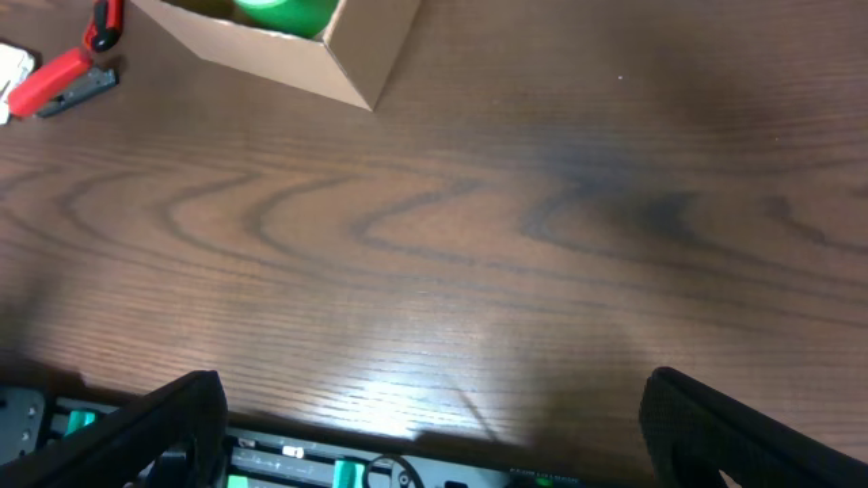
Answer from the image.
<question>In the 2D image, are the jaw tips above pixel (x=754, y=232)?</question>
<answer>No</answer>
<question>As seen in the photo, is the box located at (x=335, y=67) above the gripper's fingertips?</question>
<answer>Yes</answer>
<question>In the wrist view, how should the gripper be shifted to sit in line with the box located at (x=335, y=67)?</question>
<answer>Left 0.068 metres, up 0.055 metres</answer>
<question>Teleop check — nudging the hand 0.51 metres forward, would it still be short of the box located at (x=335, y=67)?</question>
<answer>No</answer>
